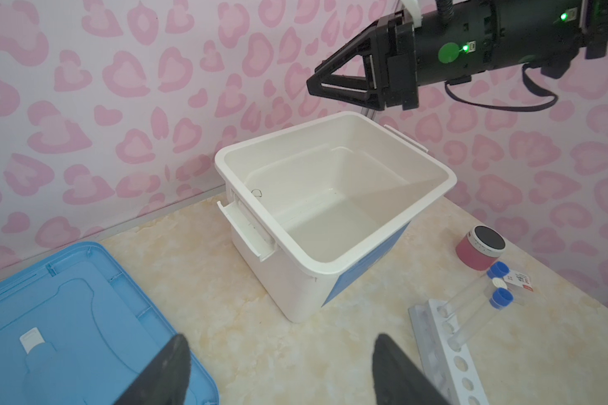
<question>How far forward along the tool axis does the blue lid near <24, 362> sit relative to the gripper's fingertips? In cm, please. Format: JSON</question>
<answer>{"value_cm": 15.4}</answer>
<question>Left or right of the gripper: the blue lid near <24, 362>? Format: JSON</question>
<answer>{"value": "left"}</answer>
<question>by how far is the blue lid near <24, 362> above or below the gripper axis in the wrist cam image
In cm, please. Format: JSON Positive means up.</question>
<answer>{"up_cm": -23.5}</answer>
